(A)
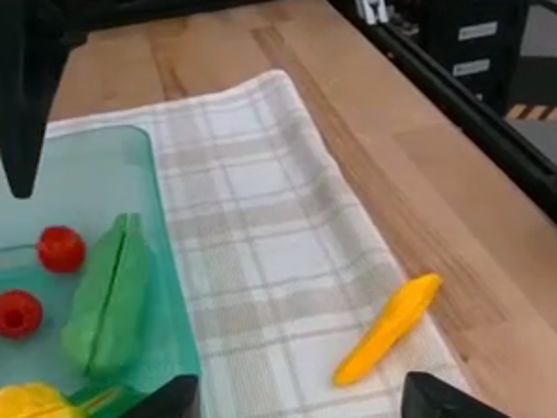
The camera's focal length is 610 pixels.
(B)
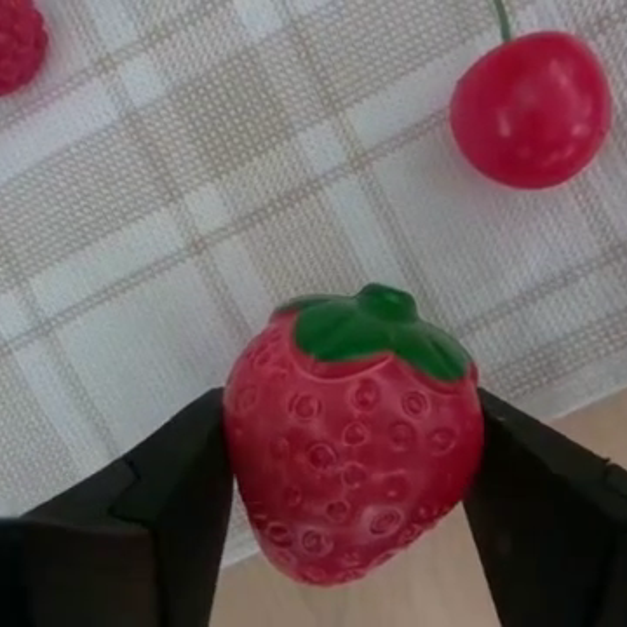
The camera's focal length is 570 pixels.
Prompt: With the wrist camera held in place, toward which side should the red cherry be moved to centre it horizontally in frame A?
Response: right

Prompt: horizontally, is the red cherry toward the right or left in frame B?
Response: right

